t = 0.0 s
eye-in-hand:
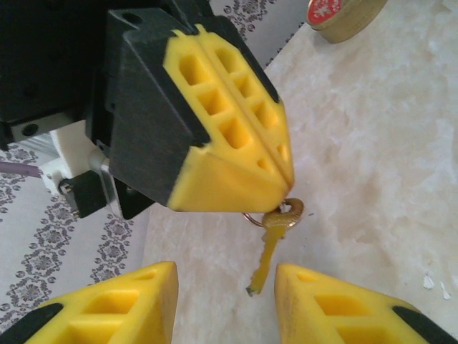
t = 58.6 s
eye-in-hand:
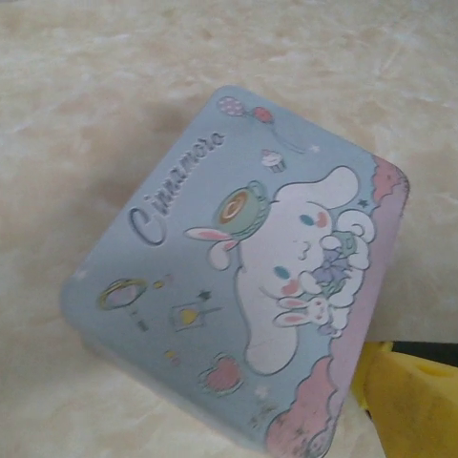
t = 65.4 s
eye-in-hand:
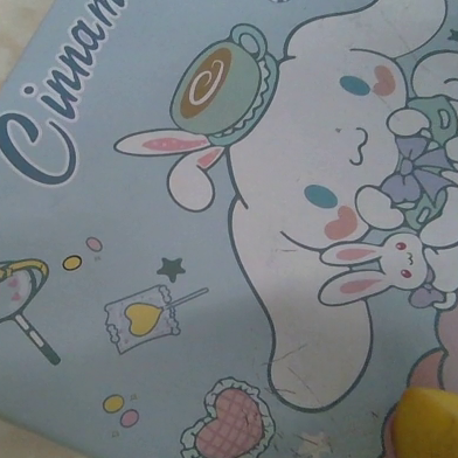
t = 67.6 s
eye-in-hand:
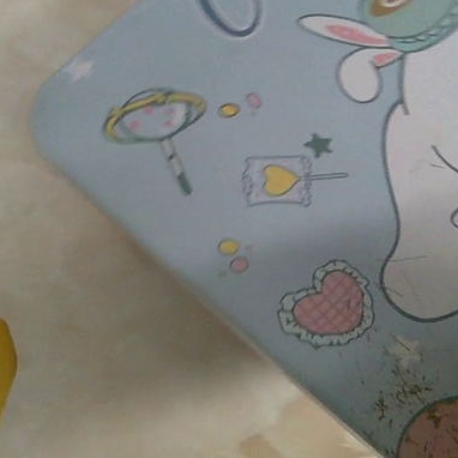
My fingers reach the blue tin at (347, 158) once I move 2.2 cm right, 2.9 cm up and 2.6 cm forward.
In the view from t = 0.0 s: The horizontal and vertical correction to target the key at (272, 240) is 1.7 cm right and 0.4 cm up.
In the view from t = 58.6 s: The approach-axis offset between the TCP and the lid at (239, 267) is 8.4 cm.
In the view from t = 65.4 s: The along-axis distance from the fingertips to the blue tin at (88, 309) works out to 1.5 cm.
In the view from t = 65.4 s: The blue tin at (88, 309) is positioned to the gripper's left.
